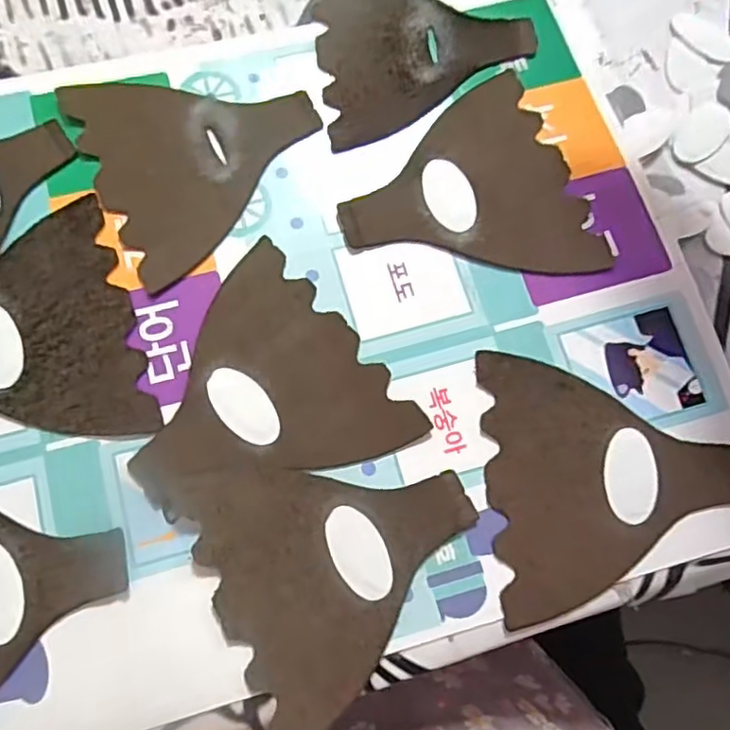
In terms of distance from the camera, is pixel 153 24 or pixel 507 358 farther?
pixel 153 24

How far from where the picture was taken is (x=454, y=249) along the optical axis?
1.230ft

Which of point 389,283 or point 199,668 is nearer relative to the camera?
point 199,668

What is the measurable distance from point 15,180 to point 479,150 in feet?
0.94

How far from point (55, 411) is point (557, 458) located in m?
0.28

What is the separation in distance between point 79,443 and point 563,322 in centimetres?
28.3

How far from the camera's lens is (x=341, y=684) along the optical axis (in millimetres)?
302

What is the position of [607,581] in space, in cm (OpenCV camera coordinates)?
(12.7, 11.3, 32.5)

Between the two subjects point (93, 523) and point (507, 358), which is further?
point (507, 358)

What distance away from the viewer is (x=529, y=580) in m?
0.32

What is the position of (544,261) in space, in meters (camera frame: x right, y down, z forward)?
(0.106, -0.061, 0.375)

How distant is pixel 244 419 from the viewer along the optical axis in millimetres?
334

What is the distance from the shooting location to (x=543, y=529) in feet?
1.09

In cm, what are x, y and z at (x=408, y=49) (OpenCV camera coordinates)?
(2.8, -20.9, 41.9)

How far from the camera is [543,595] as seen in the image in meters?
0.32

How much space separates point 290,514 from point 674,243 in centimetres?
27.7

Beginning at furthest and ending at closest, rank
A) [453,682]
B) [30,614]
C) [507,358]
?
[453,682] → [507,358] → [30,614]

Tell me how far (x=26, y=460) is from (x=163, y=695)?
143 millimetres

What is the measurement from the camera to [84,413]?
13.09 inches

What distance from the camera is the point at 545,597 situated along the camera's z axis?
0.32 metres

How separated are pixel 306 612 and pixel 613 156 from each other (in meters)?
0.33

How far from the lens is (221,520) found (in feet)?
1.04

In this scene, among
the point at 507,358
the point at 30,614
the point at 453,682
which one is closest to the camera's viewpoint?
the point at 30,614
